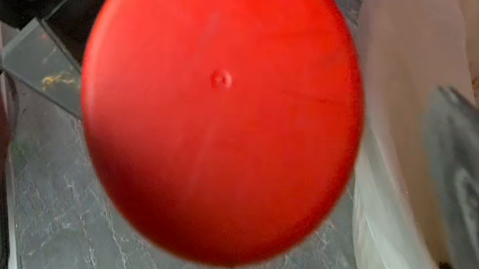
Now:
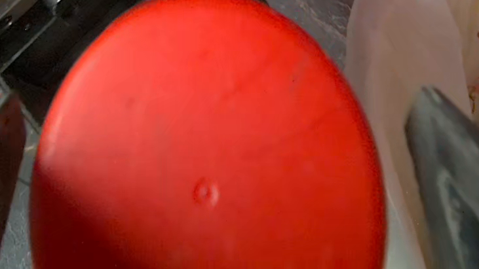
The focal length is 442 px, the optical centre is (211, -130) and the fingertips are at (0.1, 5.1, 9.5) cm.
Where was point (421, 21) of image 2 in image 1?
[425, 7]
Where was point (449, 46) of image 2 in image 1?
[453, 31]
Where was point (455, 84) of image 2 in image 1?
[460, 72]
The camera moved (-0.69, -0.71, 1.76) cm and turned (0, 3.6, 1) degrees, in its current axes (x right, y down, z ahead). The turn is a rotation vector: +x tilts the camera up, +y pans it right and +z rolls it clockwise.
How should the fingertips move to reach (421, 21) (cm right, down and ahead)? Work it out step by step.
Same point in image 1: (425, 7)
Lens distortion: small
Without the rotation = (425, 7) rotated by (0, -3.6, -1) degrees = (394, 0)
Shift in x = 394 − 421 = -27 px
Pixels from centre = 394 − 211 = 183 px
Depth = (focal length × move right − pixels from centre × move ahead) ÷ shift = (442 × (-0.69) − 183 × 1.76) ÷ (-27) = (-304.98 − 322.08) ÷ (-27) = -627.06 ÷ (-27) = 23.2 cm
Right of the camera ≈ 11.0 cm
Down from the camera ≈ 7.4 cm
From the fingertips = (right, down, depth) − fingertips = (11.0, 7.4, 23.2) − (0.1, 5.1, 9.5) = (10.9, 2.3, 13.7) cm
Between the fingers? no
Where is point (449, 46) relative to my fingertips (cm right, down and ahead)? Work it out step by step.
Same point in image 1: (453, 31)
Lens distortion: small
Without the rotation = (453, 31) rotated by (0, -3.6, -1) degrees = (421, 22)
Shift in x = 421 − 449 = -28 px
Pixels from centre = 421 − 211 = 210 px
Depth = (focal length × move right − pixels from centre × move ahead) ÷ shift = (442 × (-0.69) − 210 × 1.76) ÷ (-28) = (-304.98 − 369.6) ÷ (-28) = -674.58 ÷ (-28) = 24.1 cm
Right of the camera ≈ 13.0 cm
Down from the camera ≈ 9.0 cm
From the fingertips = (right, down, depth) − fingertips = (13.0, 9.0, 24.1) − (0.1, 5.1, 9.5) = (12.9, 3.9, 14.6) cm
Between the fingers? no
